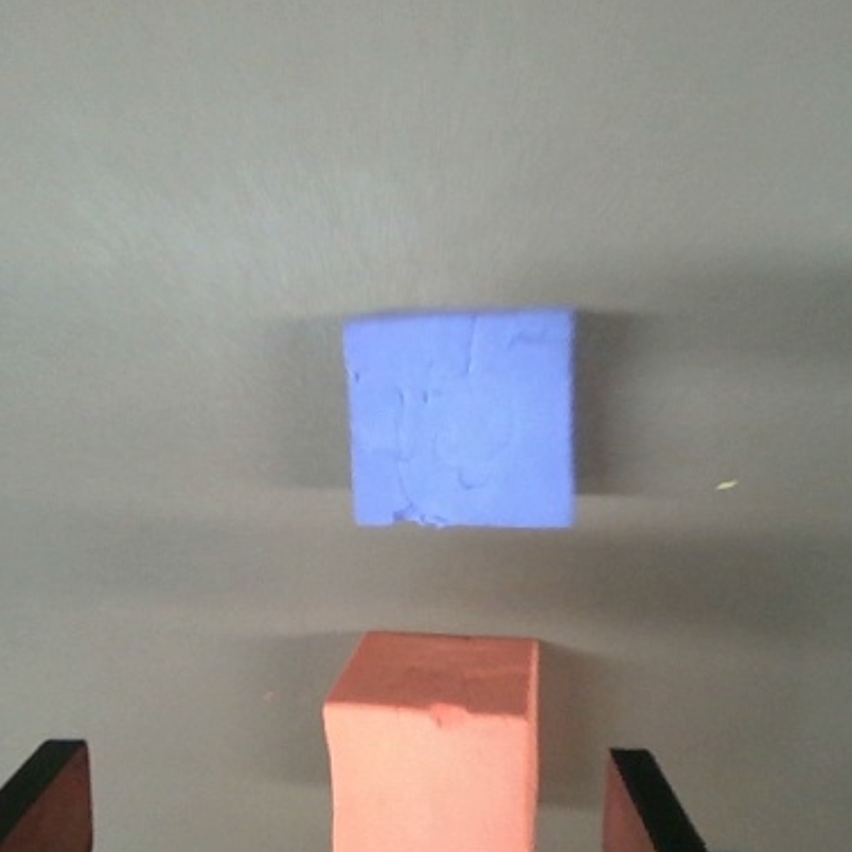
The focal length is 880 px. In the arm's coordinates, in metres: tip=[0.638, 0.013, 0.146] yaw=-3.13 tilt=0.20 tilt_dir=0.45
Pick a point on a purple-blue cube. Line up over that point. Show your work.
Purple-blue cube: pixel (458, 395)
Going straight down, the gripper lands at: (449, 571)
Gap right in the picture ≈ 0.012 m
Gap up in the picture ≈ 0.068 m
Picture right, in the arm's axes = (cos(yaw), sin(yaw)) = (cos(-3.13), sin(-3.13)) = (-1.000, -0.012)
Picture up, in the arm's axes = (-sin(yaw), cos(yaw)) = (0.012, -1.000)
Move = gap right * picture right + gap up * picture up = 0.012 * (-1.000, -0.012) + 0.068 * (0.012, -1.000) = (-0.011, -0.068) m
Goal = tip + move = (0.638, 0.013) + (-0.011, -0.068) = (0.627, -0.055) m
Length of the move = sqrt((-0.011)^2 + (-0.068)^2) = 0.069 m
Lined up already (within 0.02 m)? 0.069 >= 0.02, so no
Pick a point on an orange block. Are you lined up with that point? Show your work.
Orange block: pixel (429, 715)
Going straight down, the gripper lands at: (449, 571)
Gap right in the picture ≈ 0.002 m
Gap up in the picture ≈ -0.028 m
Picture right, in the arm's axes = (cos(yaw), sin(yaw)) = (cos(-3.13), sin(-3.13)) = (-1.000, -0.012)
Picture up, in the arm's axes = (-sin(yaw), cos(yaw)) = (0.012, -1.000)
Move = gap right * picture right + gap up * picture up = 0.002 * (-1.000, -0.012) + (-0.028) * (0.012, -1.000) = (-0.002, 0.028) m
Goal = tip + move = (0.638, 0.013) + (-0.002, 0.028) = (0.636, 0.041) m
Length of the move = sqrt((-0.002)^2 + 0.028^2) = 0.028 m
Lined up (within 0.02 m)? 0.028 >= 0.02, so no
